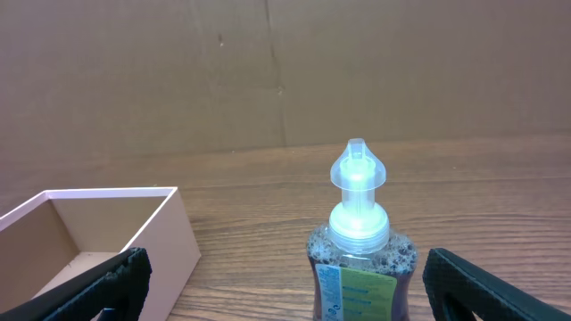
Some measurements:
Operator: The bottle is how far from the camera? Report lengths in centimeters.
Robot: 18.7 centimeters
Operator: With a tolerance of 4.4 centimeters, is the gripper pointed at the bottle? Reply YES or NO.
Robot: NO
